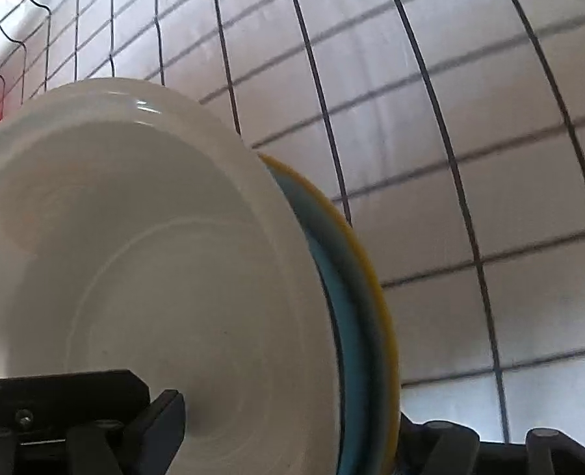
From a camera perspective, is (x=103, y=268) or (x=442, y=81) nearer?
(x=103, y=268)

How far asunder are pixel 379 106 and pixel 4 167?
0.485 ft

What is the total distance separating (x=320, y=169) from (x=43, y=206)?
0.401 ft

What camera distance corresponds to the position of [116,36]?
0.315 m

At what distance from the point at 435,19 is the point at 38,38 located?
14.87 inches

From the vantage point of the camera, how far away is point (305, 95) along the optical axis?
0.223 meters

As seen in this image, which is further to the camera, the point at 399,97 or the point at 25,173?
the point at 399,97

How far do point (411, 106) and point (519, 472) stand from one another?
153 mm

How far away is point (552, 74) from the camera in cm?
16.1

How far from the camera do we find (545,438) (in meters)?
0.079

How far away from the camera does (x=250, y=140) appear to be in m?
0.239

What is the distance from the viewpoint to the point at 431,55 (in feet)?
0.622

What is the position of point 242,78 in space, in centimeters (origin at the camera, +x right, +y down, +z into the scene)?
(-2.6, -8.4, 24.6)

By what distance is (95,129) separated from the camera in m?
0.115

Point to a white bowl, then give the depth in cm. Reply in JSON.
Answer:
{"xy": [146, 291], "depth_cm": 14.1}

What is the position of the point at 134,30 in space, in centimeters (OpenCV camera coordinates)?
(-10.6, -14.5, 30.2)

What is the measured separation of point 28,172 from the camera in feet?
0.399
